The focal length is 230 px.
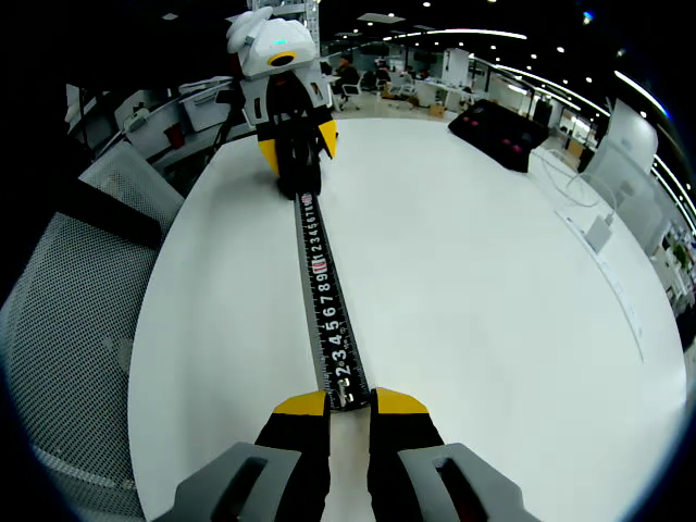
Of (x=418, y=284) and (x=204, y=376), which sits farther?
(x=418, y=284)

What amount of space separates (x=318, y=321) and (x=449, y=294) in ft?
0.335

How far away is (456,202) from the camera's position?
0.794 feet

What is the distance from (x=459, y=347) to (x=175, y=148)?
4.749ft

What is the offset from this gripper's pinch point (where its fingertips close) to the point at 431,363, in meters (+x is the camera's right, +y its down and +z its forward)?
(0.050, -0.005, 0.012)

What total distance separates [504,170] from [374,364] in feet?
1.344

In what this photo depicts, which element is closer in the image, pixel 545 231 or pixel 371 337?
pixel 371 337

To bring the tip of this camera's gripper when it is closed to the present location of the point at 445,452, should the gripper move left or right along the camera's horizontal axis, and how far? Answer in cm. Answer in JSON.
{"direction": "right", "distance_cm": 2.4}

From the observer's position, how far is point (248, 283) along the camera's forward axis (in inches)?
7.13

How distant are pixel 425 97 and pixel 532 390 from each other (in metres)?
4.261

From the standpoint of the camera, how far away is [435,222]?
0.220 meters

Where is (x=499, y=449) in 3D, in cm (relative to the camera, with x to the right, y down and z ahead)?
(9.9, 11.3, 9.5)

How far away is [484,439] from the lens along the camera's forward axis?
0.333 ft

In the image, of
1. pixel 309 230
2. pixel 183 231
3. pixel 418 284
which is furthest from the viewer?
pixel 183 231

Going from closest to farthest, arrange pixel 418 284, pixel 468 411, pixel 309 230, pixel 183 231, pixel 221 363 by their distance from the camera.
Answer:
pixel 468 411
pixel 221 363
pixel 418 284
pixel 309 230
pixel 183 231

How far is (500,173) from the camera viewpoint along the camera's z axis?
309mm

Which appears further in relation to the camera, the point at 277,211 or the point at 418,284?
the point at 277,211

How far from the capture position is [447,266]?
18.5 cm

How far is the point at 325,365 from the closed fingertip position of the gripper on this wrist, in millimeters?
21

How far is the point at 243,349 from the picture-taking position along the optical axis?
0.145 metres

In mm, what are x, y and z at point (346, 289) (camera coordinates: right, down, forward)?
(-2, 9, 174)

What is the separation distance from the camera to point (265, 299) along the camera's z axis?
17.1 centimetres

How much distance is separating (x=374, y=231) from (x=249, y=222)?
0.446ft

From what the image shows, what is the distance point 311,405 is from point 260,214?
8.50 inches

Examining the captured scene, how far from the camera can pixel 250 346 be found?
0.147 metres

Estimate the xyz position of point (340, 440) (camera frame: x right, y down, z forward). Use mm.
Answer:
(-5, 95, 110)

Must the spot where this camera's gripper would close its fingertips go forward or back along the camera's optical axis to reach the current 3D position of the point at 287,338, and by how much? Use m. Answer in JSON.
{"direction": "forward", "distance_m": 0.026}
